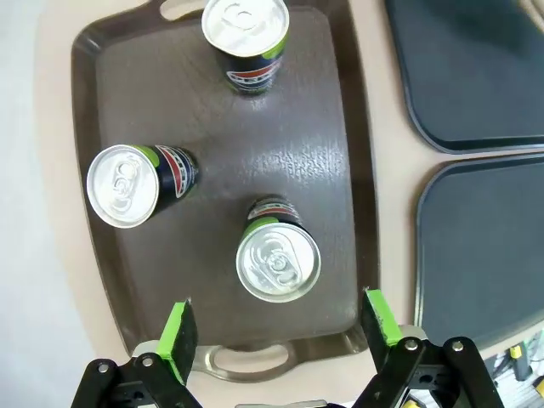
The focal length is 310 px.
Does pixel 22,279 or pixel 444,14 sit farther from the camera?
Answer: Pixel 22,279.
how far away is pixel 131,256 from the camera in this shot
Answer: 0.305 m.
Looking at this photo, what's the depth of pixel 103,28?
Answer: 0.245 m.
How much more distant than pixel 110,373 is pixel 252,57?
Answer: 0.083 m.
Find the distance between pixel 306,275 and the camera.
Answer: 0.183 m.
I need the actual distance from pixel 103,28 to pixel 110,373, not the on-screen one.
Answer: 0.314 m.
